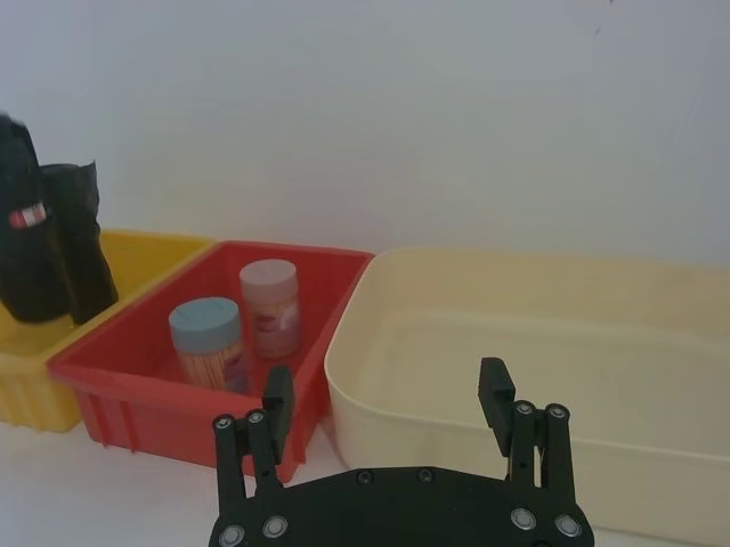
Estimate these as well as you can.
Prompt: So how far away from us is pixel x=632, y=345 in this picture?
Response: 43.7 centimetres

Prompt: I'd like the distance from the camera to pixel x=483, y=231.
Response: 50.9 centimetres

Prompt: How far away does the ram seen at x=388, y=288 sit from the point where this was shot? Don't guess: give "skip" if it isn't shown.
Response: skip

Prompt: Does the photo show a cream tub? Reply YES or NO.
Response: YES

